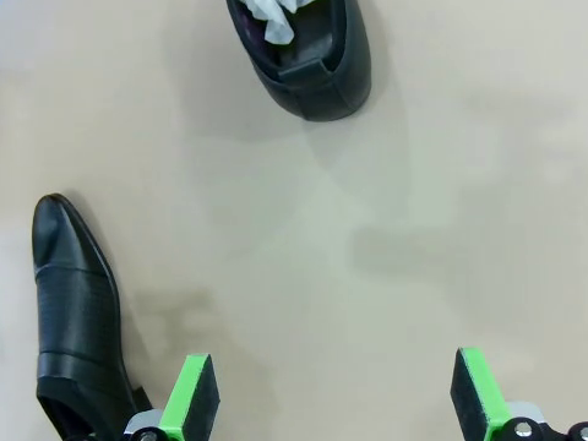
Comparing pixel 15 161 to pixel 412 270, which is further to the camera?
pixel 15 161

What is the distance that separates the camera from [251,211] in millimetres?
344

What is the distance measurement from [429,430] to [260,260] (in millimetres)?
201

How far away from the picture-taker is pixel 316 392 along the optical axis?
0.351 metres

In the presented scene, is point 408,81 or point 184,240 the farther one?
point 184,240

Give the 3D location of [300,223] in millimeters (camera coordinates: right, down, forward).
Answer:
(5, 2, 336)

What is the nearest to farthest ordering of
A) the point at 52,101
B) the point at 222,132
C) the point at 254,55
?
the point at 254,55
the point at 222,132
the point at 52,101

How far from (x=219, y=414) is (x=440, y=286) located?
0.229 meters

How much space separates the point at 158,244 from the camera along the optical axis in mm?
370

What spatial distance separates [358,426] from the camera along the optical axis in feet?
1.135

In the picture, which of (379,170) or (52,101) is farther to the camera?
(52,101)

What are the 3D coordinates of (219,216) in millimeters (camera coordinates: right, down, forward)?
(-59, -4, 352)

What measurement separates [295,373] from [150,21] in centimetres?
32.5

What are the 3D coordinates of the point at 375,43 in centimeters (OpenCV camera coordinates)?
(5.8, -13.1, 30.6)

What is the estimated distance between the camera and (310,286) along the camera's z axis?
0.340 m

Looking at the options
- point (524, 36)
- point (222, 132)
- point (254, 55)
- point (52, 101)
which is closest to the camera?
point (254, 55)

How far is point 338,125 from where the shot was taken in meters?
0.320

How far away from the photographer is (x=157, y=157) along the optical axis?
14.18 inches

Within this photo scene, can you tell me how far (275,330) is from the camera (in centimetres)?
35.2

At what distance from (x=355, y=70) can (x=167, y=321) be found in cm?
26.5

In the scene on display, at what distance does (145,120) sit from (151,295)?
152 mm

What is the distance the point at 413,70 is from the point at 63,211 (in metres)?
0.317

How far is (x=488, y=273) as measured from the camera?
305mm
